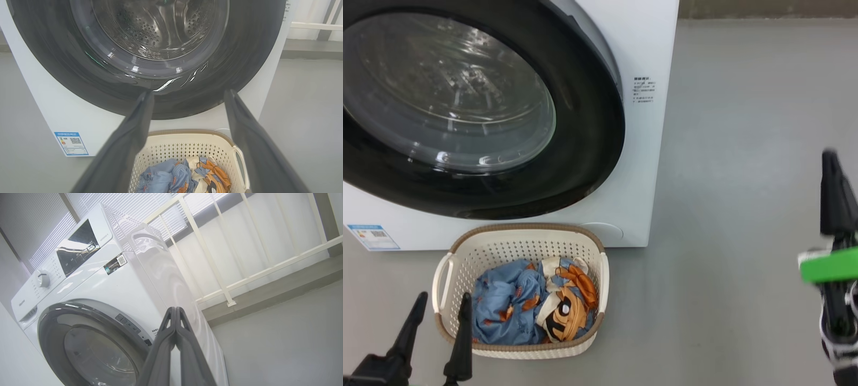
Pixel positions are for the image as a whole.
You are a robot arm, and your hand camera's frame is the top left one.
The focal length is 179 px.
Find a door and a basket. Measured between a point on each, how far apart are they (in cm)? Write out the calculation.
Door: pixel (252, 27), depth: about 33.8 cm
Basket: pixel (179, 137), depth: about 51.8 cm
Gap in the image plane: about 31.1 cm
Depth gap = 51.8 - 33.8 = 18.0 cm
Straight-line distance = sqrt(gap in the image plane^2 + depth gap^2) = sqrt(31.1^2 + 18.0^2) = 35.9 cm
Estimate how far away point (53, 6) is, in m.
0.315
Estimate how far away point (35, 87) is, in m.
0.403
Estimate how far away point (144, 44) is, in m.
0.424
